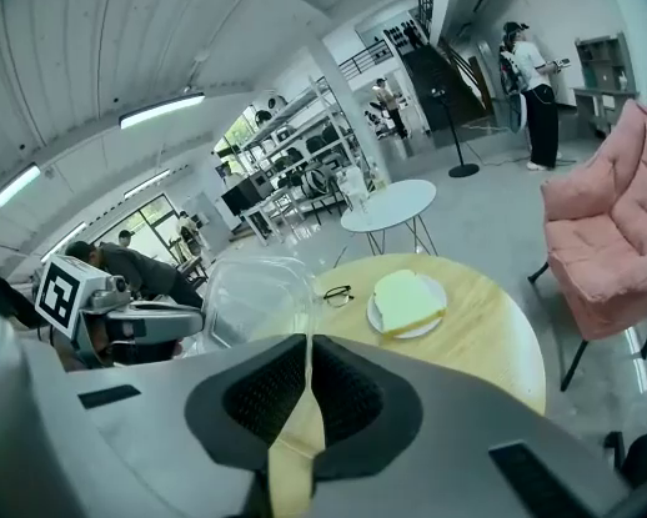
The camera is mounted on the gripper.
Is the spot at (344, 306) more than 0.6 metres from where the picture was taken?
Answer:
no
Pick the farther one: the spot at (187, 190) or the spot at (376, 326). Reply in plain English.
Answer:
Between the spot at (187, 190) and the spot at (376, 326), the object deeper in the scene is the spot at (187, 190).
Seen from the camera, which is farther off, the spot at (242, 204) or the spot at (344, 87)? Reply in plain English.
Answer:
Between the spot at (242, 204) and the spot at (344, 87), the greater distance from the camera belongs to the spot at (242, 204).
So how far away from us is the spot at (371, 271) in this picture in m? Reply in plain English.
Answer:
Measured from the camera, the spot at (371, 271) is 0.49 metres away.
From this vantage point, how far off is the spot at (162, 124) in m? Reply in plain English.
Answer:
The camera is separated from the spot at (162, 124) by 2.15 metres.
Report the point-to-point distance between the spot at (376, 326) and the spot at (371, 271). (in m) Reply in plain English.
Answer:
The estimated distance from the spot at (371, 271) to the spot at (376, 326) is 0.18 metres.
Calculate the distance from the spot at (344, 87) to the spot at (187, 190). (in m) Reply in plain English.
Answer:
distance from the spot at (344, 87) to the spot at (187, 190) is roughly 4.82 metres
